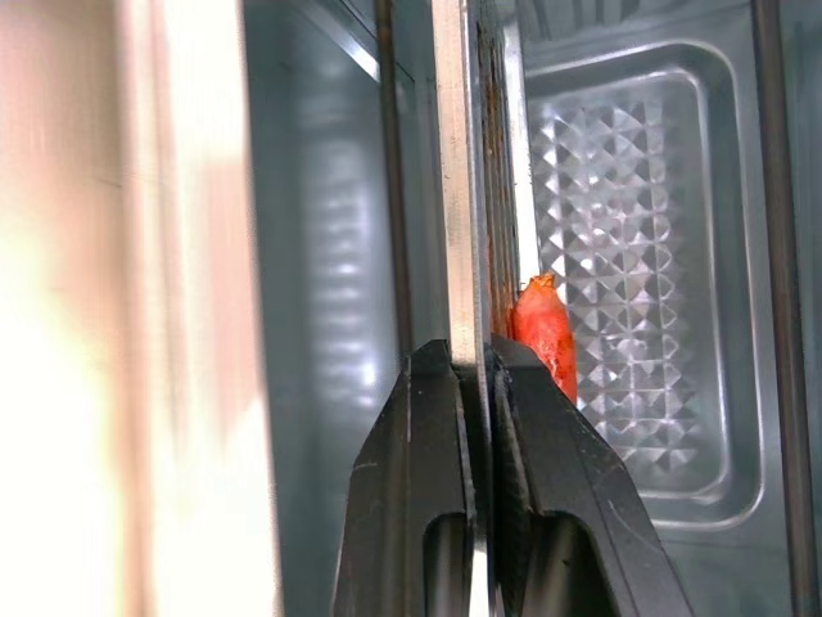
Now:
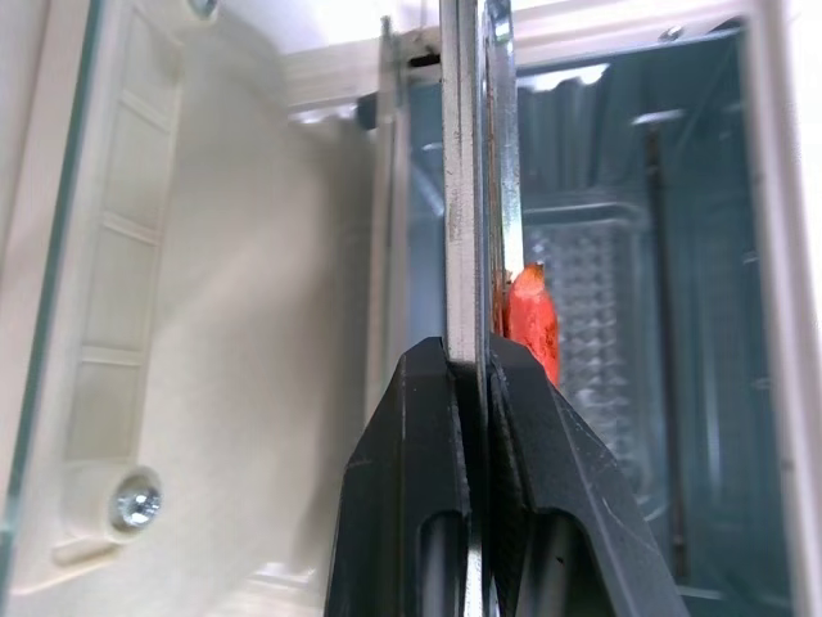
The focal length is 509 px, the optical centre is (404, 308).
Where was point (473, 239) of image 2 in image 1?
moved
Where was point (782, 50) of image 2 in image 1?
out of view
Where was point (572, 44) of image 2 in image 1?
out of view
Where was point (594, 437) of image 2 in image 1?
on the gripper
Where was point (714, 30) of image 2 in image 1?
out of view
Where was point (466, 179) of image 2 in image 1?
moved
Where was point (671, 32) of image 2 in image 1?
out of view
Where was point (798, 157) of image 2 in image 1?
out of view
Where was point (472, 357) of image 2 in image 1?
moved
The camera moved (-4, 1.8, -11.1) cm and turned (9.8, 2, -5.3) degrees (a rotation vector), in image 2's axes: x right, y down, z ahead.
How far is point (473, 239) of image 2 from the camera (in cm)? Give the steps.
In image 1: it moved, so can't triangulate
Depth ≈ 7.2 cm
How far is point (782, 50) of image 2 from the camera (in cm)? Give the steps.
In image 1: out of view, so can't triangulate
Depth ≈ 18.9 cm
